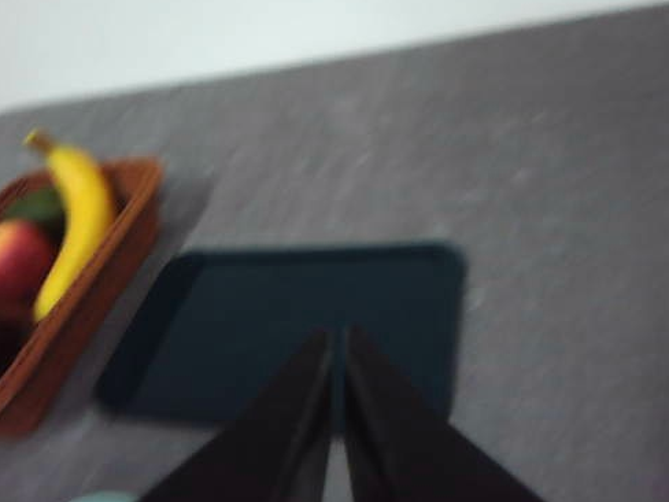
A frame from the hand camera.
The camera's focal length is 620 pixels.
<question>How far from the camera would you say the dark tray at (295,323) is?
A: 46.3 cm
B: 97.0 cm</question>
<answer>A</answer>
<question>In this wrist-cam shot, is the dark tray at (295,323) on the left or the right side of the fingers?
A: left
B: right</question>
<answer>A</answer>
